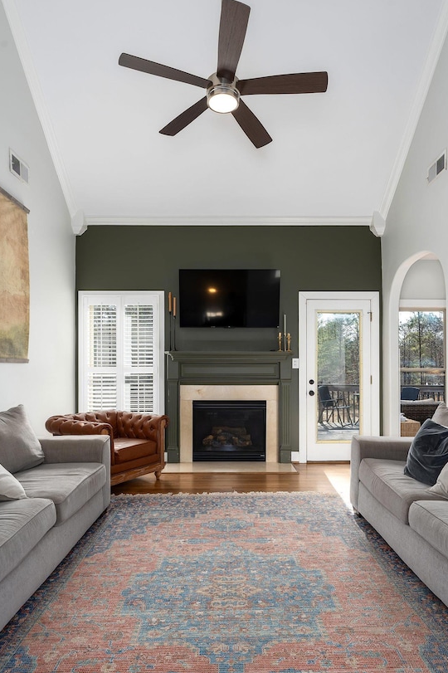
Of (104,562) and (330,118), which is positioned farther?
(330,118)

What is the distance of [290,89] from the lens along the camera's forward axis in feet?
10.3

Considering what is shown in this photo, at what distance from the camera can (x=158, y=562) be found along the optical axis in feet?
8.91

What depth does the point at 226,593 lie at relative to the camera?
2.34 meters

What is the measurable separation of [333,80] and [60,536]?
434cm

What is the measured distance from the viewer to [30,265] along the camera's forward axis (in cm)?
429

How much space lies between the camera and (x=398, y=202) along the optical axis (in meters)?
5.03

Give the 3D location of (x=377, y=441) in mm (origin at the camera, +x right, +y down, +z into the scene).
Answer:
(1214, 838, 3513)

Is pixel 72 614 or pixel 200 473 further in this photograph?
pixel 200 473

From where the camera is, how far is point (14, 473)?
10.2 ft

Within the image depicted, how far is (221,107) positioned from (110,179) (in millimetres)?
2419

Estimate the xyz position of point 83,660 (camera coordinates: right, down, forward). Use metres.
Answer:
(-0.58, 1.35, 1.81)

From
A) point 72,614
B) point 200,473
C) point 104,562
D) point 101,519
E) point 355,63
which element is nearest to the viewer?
point 72,614

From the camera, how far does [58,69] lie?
13.8ft

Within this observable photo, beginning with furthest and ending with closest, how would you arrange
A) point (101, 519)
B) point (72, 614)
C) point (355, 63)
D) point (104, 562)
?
point (355, 63) > point (101, 519) > point (104, 562) > point (72, 614)

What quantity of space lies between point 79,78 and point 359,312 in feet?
12.8

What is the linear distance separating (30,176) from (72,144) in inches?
30.0

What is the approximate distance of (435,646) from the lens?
1.89 metres

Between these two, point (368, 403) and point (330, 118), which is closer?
point (330, 118)

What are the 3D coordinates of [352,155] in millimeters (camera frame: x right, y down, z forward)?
(1381, -1938, 4925)

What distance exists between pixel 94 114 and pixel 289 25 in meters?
2.00

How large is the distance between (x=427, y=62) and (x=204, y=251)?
2931 mm

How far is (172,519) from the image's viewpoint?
3.48 metres
